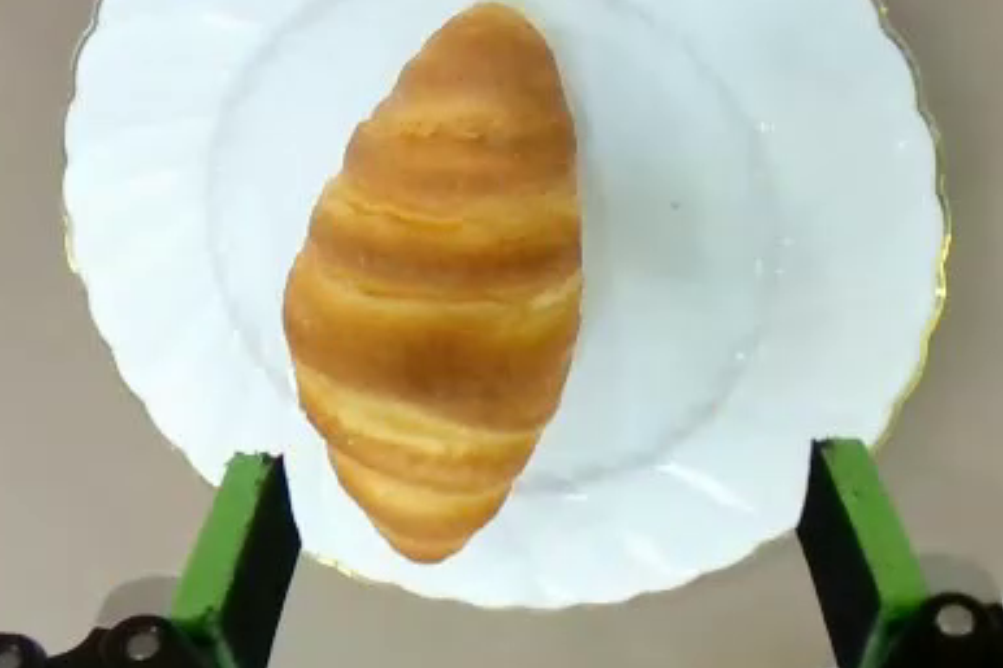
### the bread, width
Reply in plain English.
A gripper closing on the bread needs an opening of about 6.4 cm.

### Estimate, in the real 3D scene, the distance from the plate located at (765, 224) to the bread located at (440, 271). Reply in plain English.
As the crow flies, the plate to the bread is 7.6 cm.

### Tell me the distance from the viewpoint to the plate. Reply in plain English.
In camera coordinates, the plate has a depth of 21.1 cm.

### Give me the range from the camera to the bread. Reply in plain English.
Measured from the camera, the bread is 19.2 cm away.

